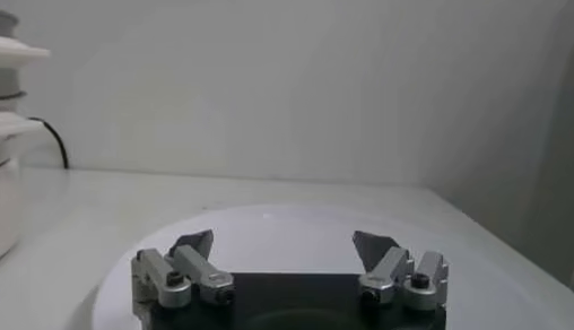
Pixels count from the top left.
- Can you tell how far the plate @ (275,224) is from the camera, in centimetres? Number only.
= 42.5
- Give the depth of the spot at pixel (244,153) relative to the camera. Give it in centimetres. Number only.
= 62.6
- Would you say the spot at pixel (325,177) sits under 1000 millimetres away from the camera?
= Yes
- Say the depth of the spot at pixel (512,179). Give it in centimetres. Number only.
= 67.0
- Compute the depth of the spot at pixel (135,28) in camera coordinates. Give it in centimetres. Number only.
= 57.2
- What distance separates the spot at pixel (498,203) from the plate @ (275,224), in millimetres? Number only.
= 469
